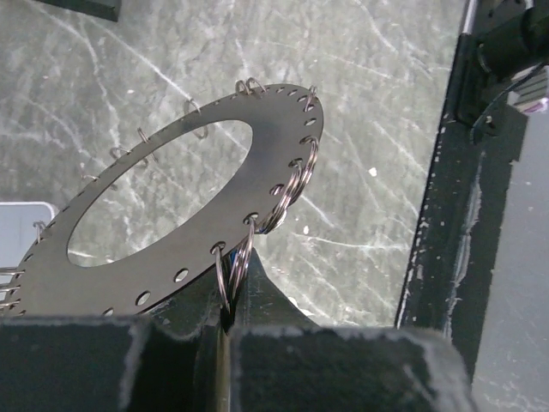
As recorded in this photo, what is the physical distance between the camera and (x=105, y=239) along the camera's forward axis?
13.27 inches

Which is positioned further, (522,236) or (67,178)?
(522,236)

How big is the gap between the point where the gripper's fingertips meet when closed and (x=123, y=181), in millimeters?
239

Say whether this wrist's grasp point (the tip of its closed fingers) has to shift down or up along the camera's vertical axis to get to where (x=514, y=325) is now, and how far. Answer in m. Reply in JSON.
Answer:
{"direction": "down", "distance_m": 0.133}

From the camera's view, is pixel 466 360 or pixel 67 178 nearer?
pixel 67 178

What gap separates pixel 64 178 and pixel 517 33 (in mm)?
506

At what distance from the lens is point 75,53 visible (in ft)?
1.11

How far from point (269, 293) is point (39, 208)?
11.35 inches

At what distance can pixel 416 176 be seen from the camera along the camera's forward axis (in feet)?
1.48

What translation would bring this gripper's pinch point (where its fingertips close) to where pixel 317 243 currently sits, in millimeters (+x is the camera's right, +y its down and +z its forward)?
(61, 22, 256)

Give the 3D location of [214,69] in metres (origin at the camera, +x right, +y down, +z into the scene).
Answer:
(-0.063, -0.142, 0.381)

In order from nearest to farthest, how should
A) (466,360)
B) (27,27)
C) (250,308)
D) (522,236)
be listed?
1. (250,308)
2. (27,27)
3. (466,360)
4. (522,236)

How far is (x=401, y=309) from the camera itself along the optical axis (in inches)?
17.03

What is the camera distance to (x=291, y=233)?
0.40 meters

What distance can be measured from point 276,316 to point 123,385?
5.1cm

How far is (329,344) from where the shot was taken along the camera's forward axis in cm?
3.3

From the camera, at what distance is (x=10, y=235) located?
0.29m

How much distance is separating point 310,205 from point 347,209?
0.147 feet

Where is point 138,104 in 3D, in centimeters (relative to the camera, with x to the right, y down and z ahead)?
(-13.3, -9.9, 35.5)

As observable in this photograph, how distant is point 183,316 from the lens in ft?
0.25

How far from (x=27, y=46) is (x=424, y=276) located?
479 mm

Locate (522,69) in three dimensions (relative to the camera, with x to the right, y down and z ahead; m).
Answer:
(0.295, -0.162, 0.454)

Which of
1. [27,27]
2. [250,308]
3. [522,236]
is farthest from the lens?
[522,236]

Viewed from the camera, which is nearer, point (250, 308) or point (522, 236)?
point (250, 308)

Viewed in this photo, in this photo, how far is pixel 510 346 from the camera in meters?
0.48

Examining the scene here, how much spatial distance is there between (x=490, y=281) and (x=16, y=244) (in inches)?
20.34

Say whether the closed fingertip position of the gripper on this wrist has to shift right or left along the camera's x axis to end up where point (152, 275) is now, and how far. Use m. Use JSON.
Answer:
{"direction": "left", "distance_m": 0.020}
